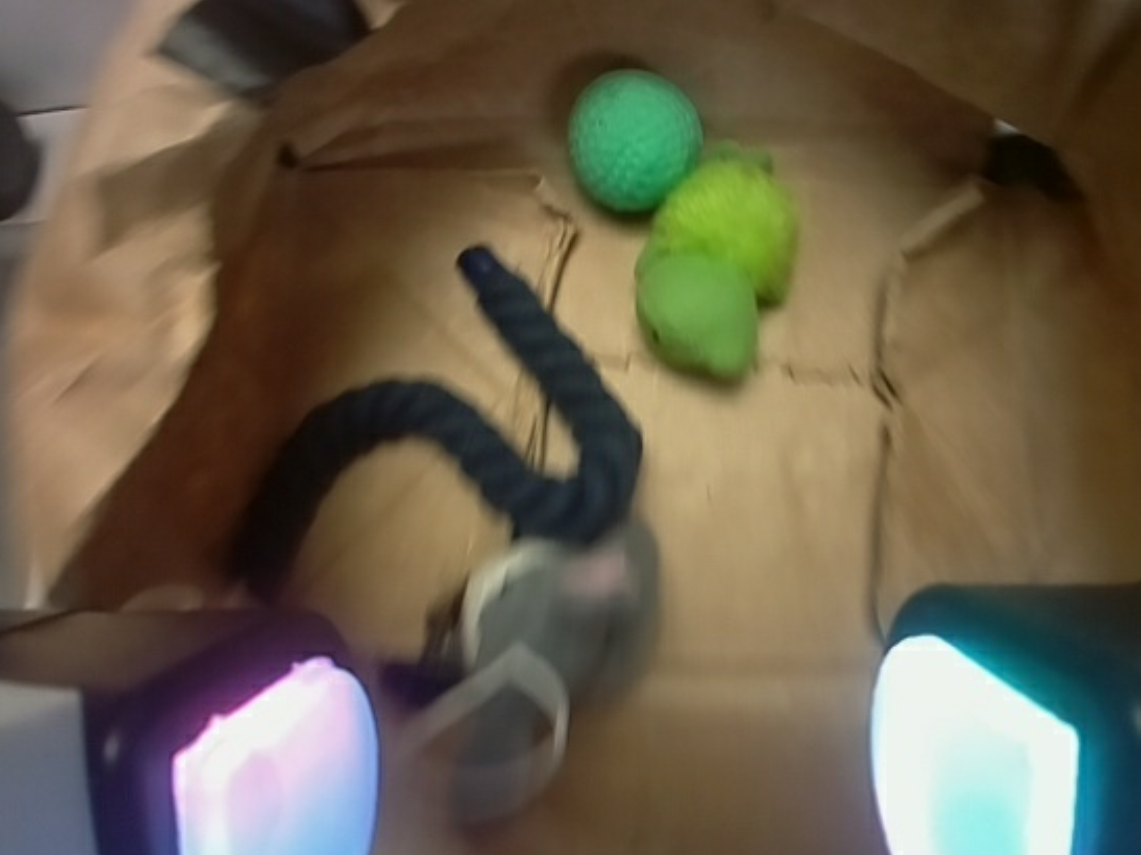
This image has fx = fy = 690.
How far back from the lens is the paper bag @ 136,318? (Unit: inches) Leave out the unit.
4.7
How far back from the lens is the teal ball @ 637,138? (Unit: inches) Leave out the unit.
7.9
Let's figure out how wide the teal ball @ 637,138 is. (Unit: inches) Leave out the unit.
1.6
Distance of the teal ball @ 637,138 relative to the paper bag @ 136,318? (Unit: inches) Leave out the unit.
5.5
